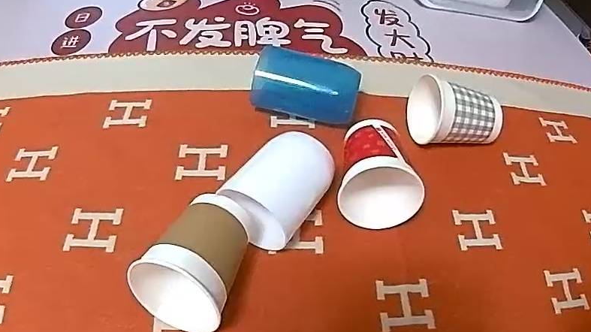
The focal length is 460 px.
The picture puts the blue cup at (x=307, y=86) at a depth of 17.5 inches.
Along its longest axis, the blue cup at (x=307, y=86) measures 4.1 inches.
